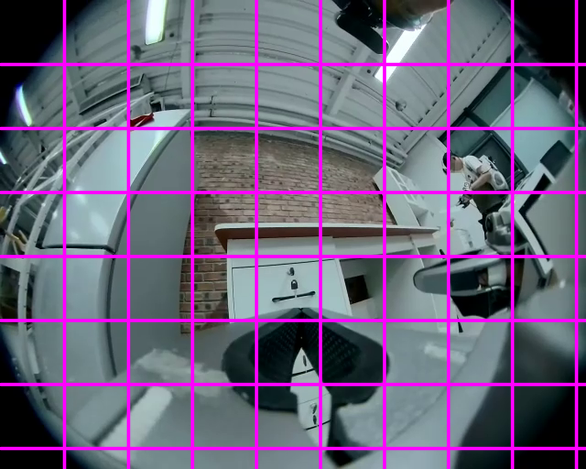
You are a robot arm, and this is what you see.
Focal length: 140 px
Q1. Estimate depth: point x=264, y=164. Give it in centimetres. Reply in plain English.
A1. Maybe 129.7 cm.

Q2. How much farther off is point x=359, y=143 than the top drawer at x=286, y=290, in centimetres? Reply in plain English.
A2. 146.8 cm farther.

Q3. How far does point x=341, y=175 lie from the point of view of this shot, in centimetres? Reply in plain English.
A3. Roughly 162.4 cm.

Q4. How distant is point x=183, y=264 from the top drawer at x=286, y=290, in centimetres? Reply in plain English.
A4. Around 78.1 cm, point to point.

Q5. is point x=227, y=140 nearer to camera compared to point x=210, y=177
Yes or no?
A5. No.

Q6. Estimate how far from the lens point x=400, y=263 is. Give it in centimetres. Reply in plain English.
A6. 65.8 cm.

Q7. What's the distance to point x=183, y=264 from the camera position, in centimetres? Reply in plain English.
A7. The depth is 71.3 cm.

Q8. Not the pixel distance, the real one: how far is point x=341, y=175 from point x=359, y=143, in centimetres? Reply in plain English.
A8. About 81.7 cm, straight-line.

